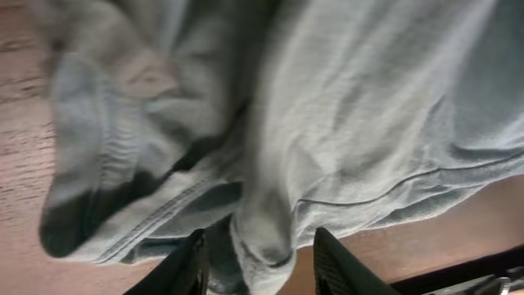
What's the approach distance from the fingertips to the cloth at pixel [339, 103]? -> It's 1.7 centimeters.
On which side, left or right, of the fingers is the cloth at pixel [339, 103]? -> Right, that's it.
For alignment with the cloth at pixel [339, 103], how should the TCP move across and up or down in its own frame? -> It's 2.7 centimeters right and 4.6 centimeters up in the gripper's frame.
